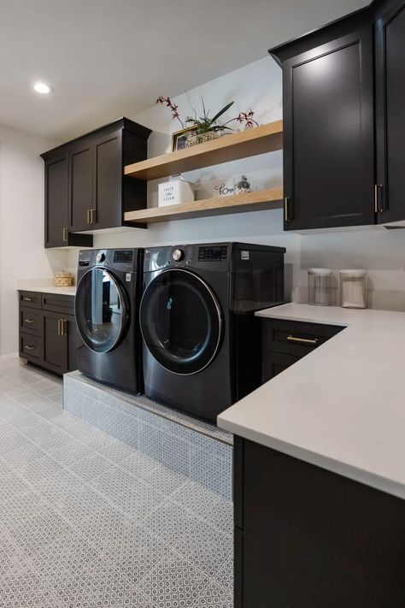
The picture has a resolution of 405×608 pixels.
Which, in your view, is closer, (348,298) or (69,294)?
(348,298)

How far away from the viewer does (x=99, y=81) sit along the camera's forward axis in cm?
266

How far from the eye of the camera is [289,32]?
2127mm

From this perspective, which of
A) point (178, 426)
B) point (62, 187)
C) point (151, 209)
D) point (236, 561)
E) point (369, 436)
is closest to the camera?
point (369, 436)

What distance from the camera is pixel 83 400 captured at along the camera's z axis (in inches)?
93.6

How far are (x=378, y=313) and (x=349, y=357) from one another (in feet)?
3.26

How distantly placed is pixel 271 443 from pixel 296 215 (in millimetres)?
1580

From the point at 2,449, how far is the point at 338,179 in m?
2.54

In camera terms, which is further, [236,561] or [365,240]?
[365,240]

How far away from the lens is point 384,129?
5.03 ft

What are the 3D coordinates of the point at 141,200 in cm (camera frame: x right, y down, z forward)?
(-59, -100, 312)

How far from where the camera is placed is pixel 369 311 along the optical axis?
6.04 ft

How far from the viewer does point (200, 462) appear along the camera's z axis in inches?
67.5

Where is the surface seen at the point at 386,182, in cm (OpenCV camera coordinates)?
(88, -58, 155)

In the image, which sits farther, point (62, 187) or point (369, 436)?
point (62, 187)

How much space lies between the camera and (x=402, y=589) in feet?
1.44

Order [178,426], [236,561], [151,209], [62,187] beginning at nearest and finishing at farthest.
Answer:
[236,561] < [178,426] < [151,209] < [62,187]

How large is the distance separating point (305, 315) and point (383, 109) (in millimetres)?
1044

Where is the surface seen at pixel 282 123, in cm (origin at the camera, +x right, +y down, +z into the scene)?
(48, -109, 195)

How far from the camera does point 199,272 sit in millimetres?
1770

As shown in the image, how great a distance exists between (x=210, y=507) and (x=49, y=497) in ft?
2.63

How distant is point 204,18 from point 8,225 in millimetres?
2829

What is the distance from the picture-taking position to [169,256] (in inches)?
75.7
